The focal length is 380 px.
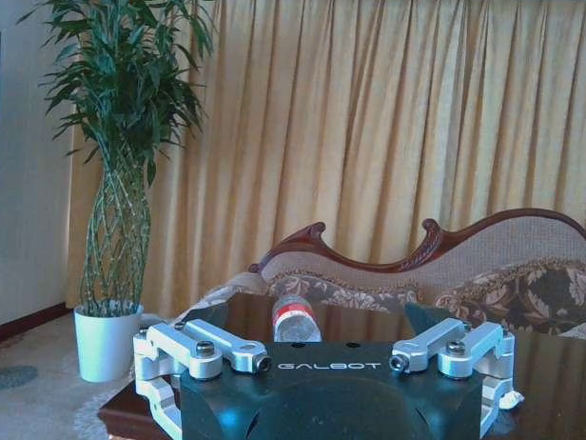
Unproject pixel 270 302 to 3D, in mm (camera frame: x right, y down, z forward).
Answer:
(-45, 166, 754)

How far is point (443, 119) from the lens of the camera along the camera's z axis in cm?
230.5

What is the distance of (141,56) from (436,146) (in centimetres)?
172.4

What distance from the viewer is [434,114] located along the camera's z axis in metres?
2.33

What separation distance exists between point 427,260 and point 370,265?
11.22 inches

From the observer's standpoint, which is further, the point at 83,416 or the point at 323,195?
the point at 323,195

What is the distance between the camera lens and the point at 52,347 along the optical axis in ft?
7.13

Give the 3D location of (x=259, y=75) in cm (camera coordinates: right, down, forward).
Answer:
(-22.0, -94.3, 245.6)

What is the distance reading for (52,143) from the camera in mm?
2366

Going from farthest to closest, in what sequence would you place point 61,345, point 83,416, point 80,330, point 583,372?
point 61,345
point 80,330
point 83,416
point 583,372

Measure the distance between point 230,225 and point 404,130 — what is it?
1.29 metres

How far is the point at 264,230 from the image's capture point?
2.50 m

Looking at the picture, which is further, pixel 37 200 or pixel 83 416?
pixel 37 200

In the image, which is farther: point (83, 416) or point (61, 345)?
point (61, 345)

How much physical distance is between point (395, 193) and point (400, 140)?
1.115 feet

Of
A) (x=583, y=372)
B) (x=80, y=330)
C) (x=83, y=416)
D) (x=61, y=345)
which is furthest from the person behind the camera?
(x=61, y=345)

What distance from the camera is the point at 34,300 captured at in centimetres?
242.1

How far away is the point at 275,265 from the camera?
6.216ft

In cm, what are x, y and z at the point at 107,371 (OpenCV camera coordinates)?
(-93.6, 76.5, 188.1)

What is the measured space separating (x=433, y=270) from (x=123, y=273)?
1.61 metres

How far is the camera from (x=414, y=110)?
7.692 ft

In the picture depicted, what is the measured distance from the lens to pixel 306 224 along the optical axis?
245.3cm

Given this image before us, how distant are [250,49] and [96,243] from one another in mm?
1533
